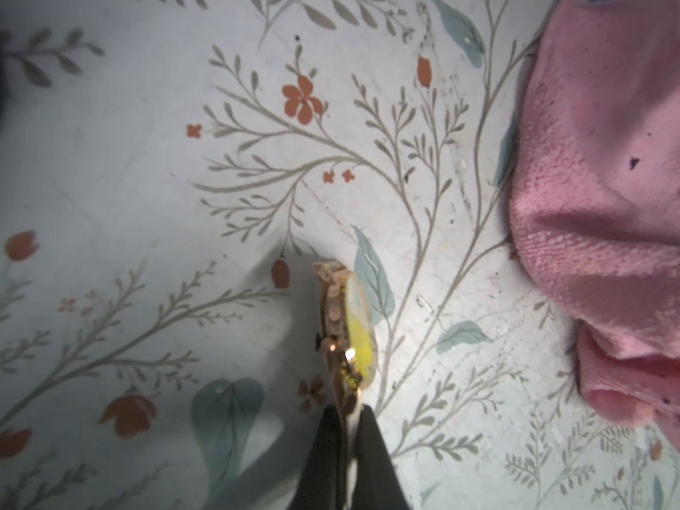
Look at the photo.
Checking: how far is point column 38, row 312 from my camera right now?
about 2.9in

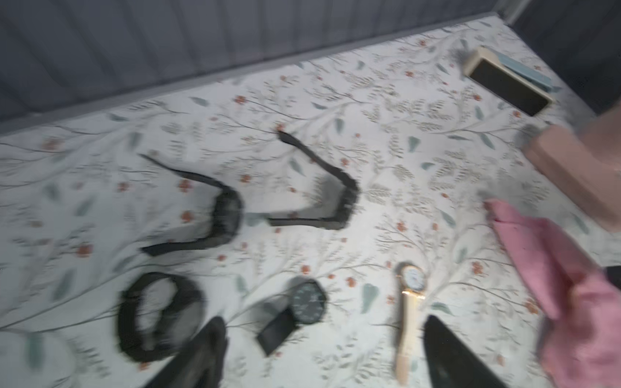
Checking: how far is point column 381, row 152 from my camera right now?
about 14.4in

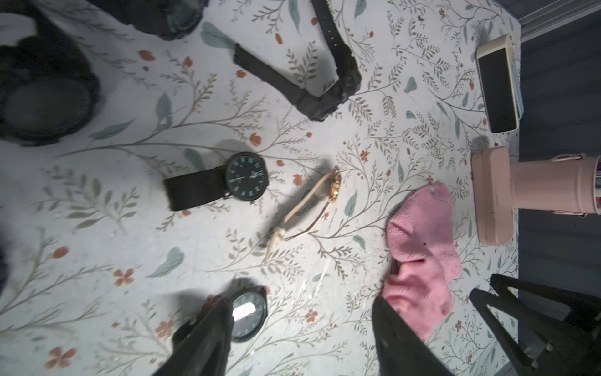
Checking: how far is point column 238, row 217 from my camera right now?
about 7.5in

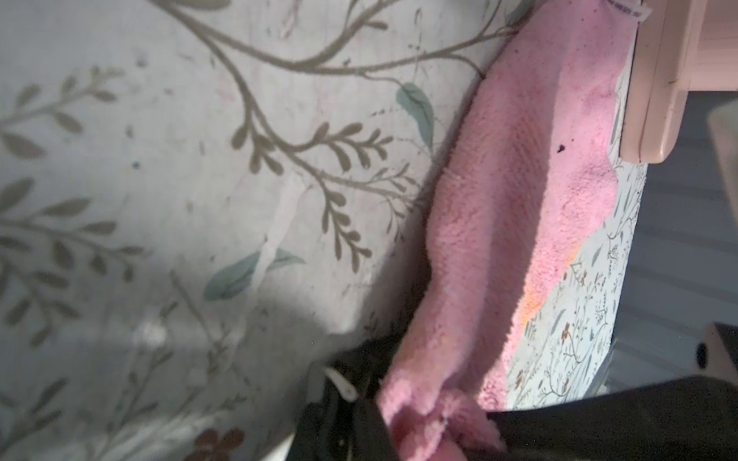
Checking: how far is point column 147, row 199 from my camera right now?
about 2.4in

